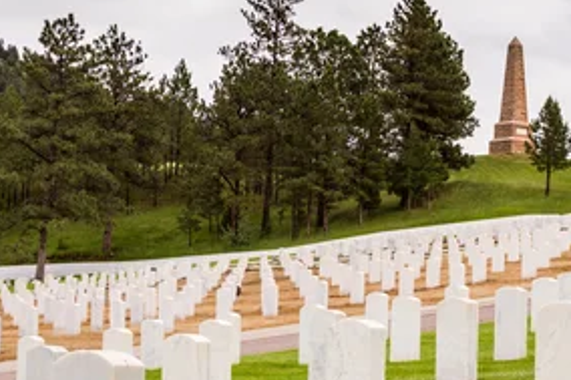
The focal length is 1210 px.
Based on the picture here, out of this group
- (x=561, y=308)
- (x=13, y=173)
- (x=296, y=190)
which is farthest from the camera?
(x=296, y=190)

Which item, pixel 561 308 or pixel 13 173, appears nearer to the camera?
pixel 561 308

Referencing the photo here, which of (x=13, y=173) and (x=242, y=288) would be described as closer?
(x=242, y=288)

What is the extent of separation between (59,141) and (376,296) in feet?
152

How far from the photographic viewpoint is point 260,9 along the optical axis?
78.5 meters

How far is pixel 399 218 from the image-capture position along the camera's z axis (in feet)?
251

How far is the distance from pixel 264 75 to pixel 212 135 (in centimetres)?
669

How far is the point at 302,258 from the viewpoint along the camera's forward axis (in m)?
48.7

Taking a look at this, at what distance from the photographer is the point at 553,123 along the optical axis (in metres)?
78.7

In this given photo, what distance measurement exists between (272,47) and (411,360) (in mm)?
63595

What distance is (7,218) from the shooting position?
61.0m

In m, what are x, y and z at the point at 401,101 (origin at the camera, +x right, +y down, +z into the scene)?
(7.40, -5.67, 77.38)

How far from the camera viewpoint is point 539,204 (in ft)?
250

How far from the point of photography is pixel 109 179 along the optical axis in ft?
208

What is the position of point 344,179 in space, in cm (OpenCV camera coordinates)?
(354, -60, 7217)

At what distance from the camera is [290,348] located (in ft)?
71.3

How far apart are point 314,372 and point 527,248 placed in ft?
70.1

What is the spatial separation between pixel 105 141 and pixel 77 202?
4615 millimetres

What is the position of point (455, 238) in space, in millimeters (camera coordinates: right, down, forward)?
(6894, 1952, 48709)

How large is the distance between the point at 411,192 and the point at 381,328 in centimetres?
6804

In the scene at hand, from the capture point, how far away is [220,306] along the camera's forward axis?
25528 millimetres

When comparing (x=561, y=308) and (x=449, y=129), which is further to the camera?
(x=449, y=129)

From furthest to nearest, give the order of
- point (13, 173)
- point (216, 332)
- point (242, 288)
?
point (13, 173) → point (242, 288) → point (216, 332)
